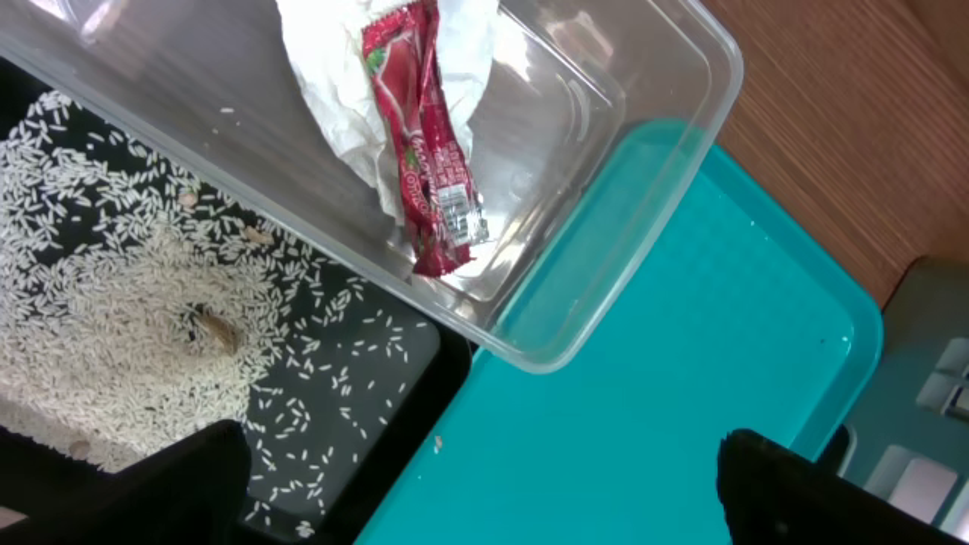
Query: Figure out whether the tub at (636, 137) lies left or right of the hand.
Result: right
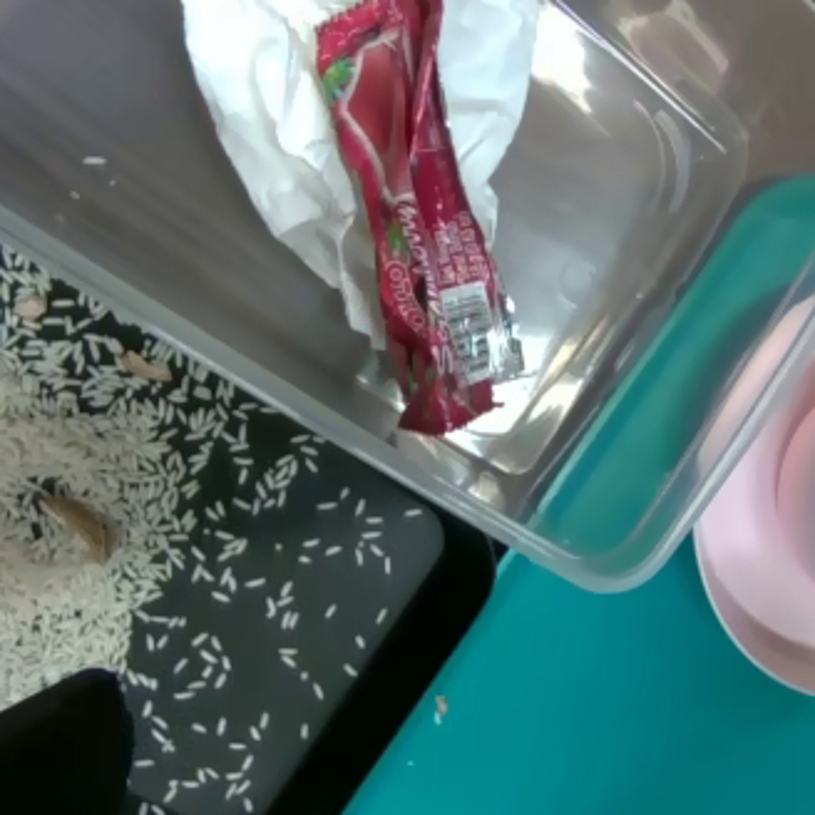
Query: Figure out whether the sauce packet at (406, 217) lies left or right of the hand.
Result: left
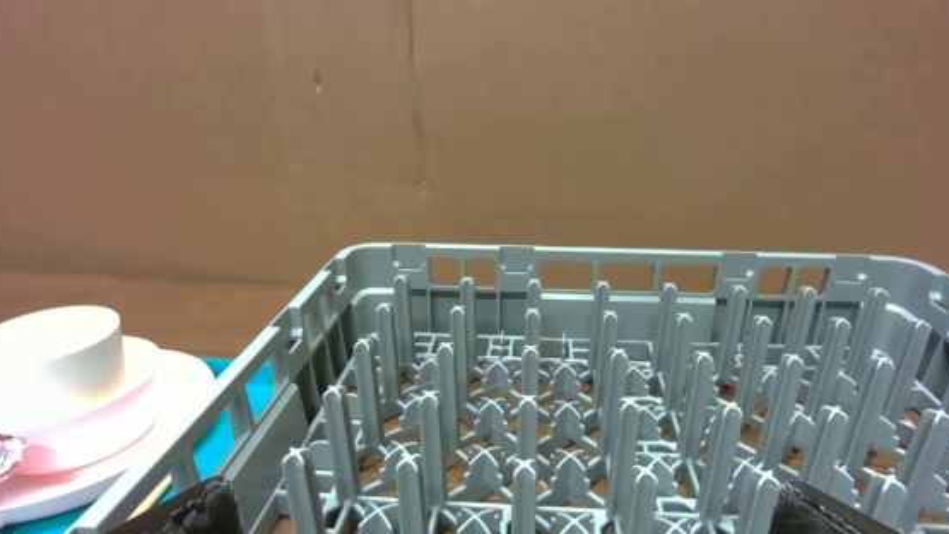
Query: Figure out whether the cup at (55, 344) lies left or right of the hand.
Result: left
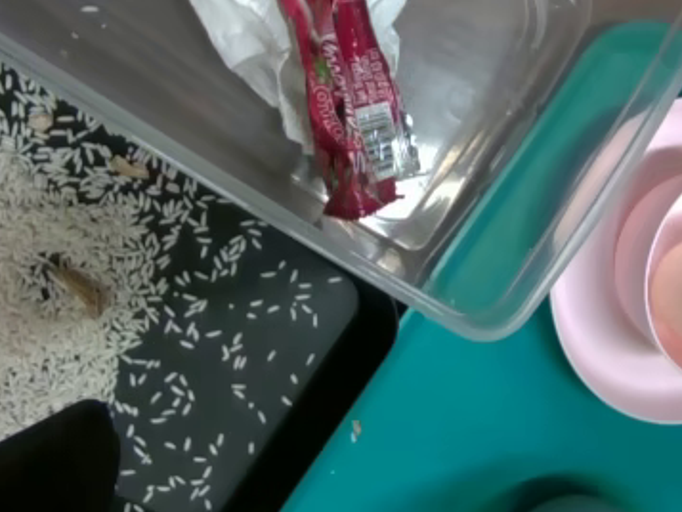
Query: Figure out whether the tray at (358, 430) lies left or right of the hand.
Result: left
